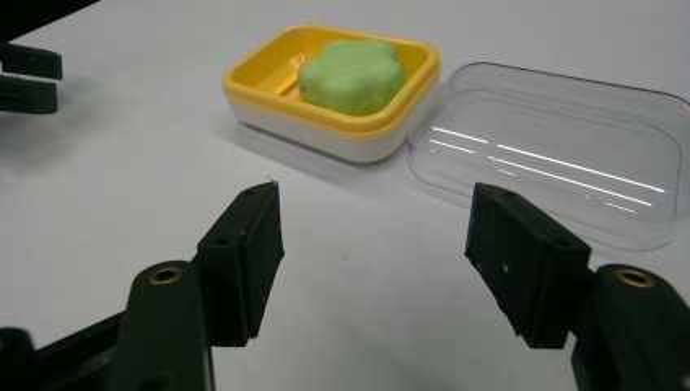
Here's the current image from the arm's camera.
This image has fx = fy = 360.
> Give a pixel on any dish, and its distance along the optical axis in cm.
269,101, 21.2 cm
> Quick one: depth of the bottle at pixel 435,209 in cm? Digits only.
not found
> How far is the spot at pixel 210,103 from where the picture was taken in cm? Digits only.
28.3
